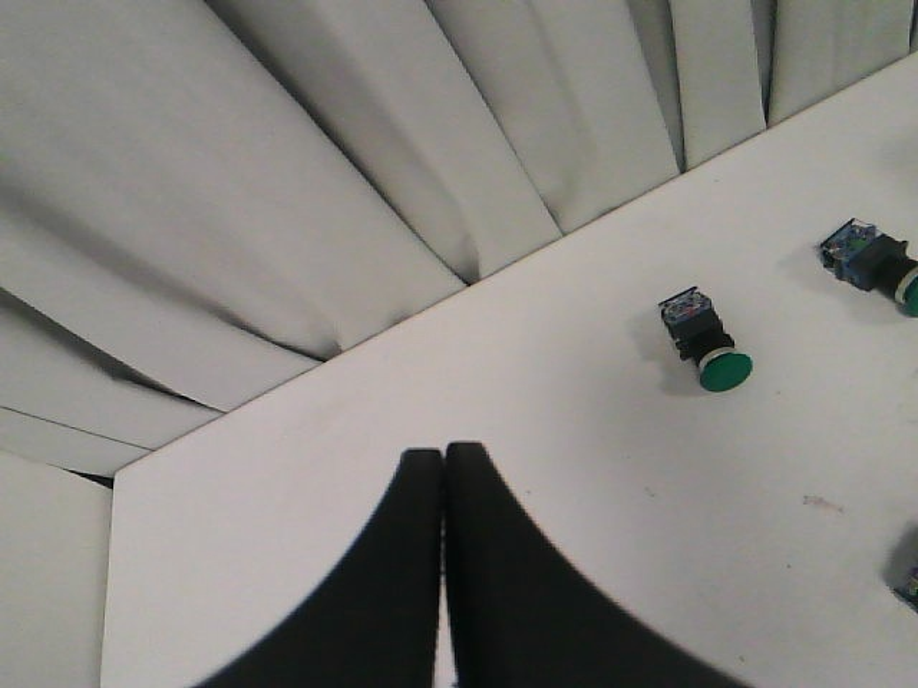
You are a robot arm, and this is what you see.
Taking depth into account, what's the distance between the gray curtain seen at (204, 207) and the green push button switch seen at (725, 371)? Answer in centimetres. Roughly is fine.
38 cm or so.

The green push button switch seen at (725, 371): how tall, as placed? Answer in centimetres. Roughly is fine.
Its top is 3 cm up.

